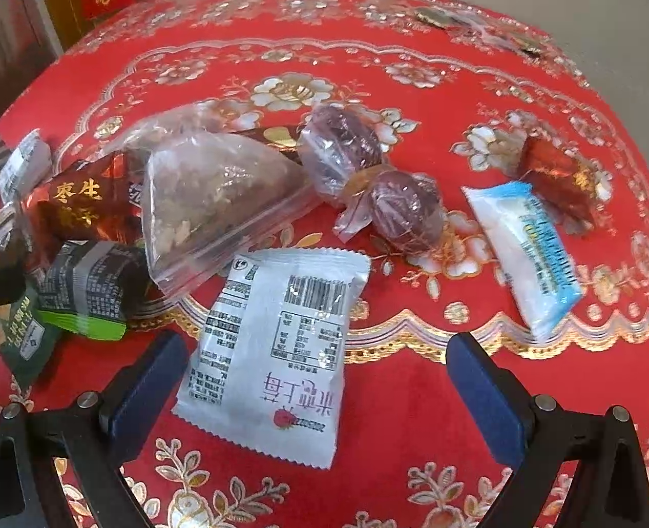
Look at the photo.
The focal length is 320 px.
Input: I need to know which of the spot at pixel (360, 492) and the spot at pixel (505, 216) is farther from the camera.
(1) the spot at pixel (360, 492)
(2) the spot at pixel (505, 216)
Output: (2) the spot at pixel (505, 216)
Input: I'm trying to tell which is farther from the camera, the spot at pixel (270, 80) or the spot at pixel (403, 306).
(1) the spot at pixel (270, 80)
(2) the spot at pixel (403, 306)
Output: (1) the spot at pixel (270, 80)
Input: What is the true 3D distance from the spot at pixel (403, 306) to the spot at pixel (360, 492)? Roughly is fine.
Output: 3in
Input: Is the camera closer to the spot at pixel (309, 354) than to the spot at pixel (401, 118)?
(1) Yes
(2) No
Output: (1) Yes
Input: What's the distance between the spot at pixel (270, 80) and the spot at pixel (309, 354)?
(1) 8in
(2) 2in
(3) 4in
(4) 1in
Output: (1) 8in
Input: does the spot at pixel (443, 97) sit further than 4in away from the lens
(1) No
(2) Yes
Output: (2) Yes
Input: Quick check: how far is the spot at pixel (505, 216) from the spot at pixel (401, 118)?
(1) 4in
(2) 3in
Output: (1) 4in
